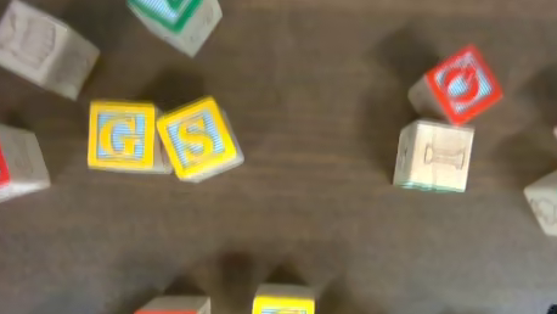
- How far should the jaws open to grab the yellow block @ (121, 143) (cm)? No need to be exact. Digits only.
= 3
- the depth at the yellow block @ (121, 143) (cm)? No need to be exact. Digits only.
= 19
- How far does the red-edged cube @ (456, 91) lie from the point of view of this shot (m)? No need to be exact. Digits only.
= 0.19
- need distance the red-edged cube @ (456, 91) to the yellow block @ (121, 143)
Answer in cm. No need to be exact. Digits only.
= 16
